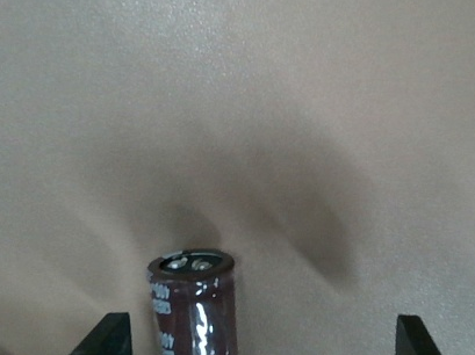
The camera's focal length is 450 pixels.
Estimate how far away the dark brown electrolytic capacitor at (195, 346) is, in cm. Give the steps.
True size ≈ 2.5 cm
Opposite edges: (160, 349), (237, 344)
Size in the image = √((237 - 160)² + (349 - 344)²) = 77 px
Distance = focal length × true size / size in the image = 450 × 2.5 / 77 = 14.6 cm
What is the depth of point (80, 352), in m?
0.123
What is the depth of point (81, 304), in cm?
16.7
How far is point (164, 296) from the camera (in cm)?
14.2
